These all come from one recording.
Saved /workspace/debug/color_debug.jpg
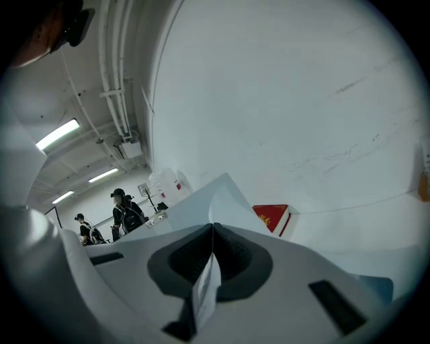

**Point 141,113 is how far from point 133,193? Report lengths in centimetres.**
367.7 cm.

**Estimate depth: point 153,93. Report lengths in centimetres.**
87.6 cm.

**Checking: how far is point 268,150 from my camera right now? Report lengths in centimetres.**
30.5 cm.

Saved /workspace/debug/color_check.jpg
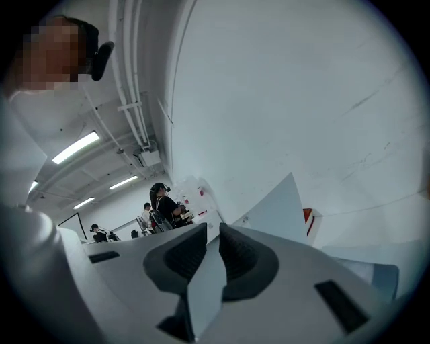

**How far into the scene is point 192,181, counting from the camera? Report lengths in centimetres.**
111.1 cm.

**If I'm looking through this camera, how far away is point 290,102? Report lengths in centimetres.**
23.9 cm.

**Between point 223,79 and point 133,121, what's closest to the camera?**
Point 223,79.

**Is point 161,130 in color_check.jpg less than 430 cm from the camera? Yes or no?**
Yes.

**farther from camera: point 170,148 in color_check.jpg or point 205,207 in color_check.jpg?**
Point 170,148 in color_check.jpg.

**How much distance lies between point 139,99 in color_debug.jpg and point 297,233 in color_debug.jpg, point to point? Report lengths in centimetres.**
287.3 cm.

